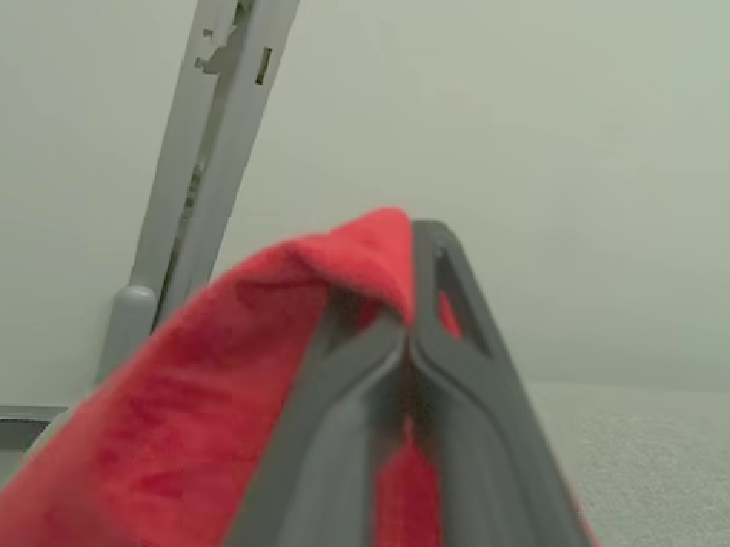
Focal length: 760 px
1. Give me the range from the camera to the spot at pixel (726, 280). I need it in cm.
104.1cm.
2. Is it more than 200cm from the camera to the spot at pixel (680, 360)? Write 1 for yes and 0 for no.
0
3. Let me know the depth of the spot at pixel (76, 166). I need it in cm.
68.7cm.
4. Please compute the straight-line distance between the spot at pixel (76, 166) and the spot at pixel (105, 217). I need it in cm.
5.9cm.
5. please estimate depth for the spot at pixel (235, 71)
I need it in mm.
685mm.
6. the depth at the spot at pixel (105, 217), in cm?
72.3cm.
